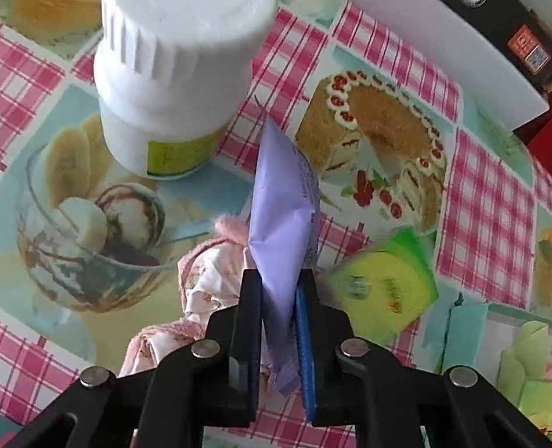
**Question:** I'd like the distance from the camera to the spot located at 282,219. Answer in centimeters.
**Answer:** 12.1

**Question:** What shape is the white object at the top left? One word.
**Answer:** Cylindrical

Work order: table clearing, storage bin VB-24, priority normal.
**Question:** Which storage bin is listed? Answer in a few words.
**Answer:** Bin VB-24

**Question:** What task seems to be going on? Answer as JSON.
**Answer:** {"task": "picking up an item from a cluttered table"}

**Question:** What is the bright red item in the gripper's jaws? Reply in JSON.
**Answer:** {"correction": "The item in the gripper's jaws is purple, not bright red."}

